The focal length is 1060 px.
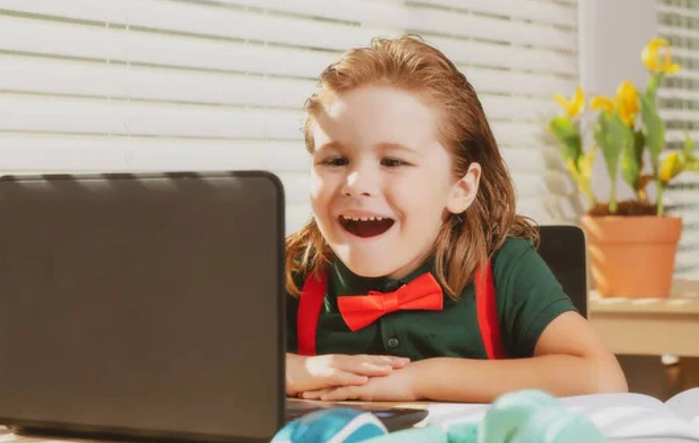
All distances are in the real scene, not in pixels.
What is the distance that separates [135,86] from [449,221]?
2.23 feet

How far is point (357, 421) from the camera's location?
73cm

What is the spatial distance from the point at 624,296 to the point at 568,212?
46cm

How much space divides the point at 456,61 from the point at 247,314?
67.7 inches

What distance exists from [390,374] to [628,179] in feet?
5.02

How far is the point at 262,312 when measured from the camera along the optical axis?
763 millimetres

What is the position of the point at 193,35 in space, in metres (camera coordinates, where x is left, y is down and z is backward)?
(0.27, -0.32, -1.83)

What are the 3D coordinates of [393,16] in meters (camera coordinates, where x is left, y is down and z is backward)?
(-0.09, -0.43, -2.22)

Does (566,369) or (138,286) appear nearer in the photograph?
(138,286)

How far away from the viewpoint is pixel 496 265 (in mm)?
1271

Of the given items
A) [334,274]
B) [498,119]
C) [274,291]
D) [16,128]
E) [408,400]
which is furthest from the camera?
[498,119]

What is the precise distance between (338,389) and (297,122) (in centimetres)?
105

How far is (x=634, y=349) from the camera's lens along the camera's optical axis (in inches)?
86.7

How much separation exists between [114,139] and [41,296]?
85cm

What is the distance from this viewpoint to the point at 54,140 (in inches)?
62.9

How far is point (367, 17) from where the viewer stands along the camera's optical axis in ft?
7.11

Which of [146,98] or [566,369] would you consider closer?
[566,369]

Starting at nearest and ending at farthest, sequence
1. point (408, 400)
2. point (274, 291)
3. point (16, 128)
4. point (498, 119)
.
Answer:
point (274, 291)
point (408, 400)
point (16, 128)
point (498, 119)

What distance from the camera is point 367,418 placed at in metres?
0.74

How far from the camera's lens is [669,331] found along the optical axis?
2177 millimetres

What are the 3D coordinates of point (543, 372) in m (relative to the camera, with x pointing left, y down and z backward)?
(-0.20, 0.16, -1.12)

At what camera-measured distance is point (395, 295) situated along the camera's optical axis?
3.98ft
